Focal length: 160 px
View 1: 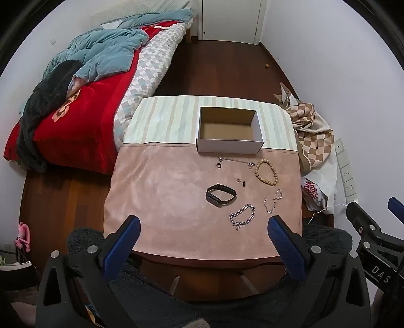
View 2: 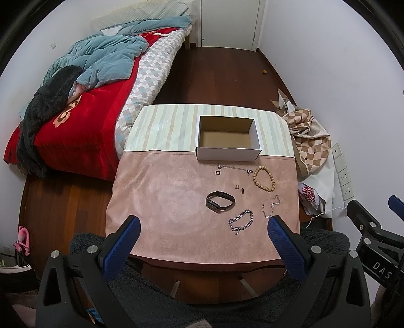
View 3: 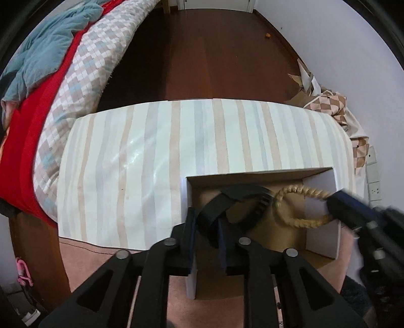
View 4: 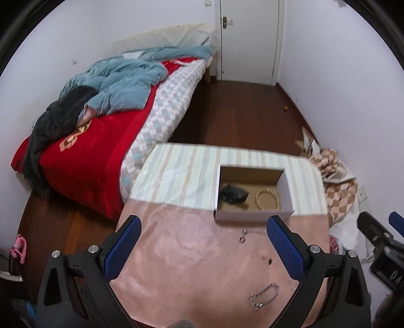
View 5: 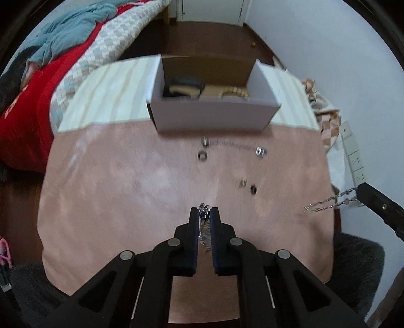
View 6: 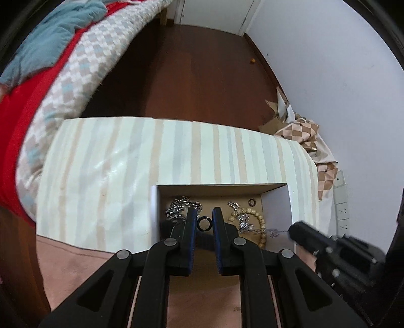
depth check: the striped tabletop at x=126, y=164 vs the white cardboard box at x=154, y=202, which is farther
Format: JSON {"estimate": "striped tabletop"}
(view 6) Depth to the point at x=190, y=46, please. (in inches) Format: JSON {"estimate_in": 42.3}
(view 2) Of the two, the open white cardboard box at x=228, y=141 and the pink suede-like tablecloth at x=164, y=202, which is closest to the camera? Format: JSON {"estimate": "pink suede-like tablecloth"}
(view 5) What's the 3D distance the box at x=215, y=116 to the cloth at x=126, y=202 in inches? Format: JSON {"estimate_in": 6.7}
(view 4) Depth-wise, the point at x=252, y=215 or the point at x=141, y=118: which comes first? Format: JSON {"estimate": "point at x=252, y=215"}
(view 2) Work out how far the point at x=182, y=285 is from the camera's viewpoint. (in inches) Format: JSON {"estimate_in": 25.4}
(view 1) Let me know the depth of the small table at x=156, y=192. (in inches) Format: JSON {"estimate_in": 15.7}
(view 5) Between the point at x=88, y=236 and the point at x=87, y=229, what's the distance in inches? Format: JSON {"estimate_in": 0.4}
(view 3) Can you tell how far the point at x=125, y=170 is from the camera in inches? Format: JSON {"estimate_in": 7.9}
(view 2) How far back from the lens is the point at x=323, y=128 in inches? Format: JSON {"estimate_in": 29.1}
